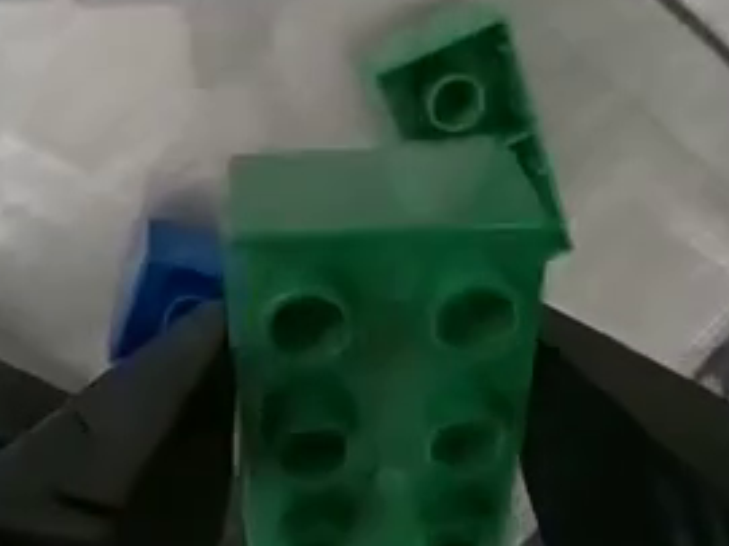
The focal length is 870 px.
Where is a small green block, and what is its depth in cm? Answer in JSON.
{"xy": [453, 103], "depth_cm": 20.2}
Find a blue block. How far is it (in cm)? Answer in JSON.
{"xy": [173, 278], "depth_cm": 21.0}
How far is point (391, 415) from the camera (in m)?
0.091
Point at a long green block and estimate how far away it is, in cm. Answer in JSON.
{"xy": [391, 377], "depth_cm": 8.9}
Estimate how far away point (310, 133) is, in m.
0.221
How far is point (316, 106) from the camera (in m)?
0.218
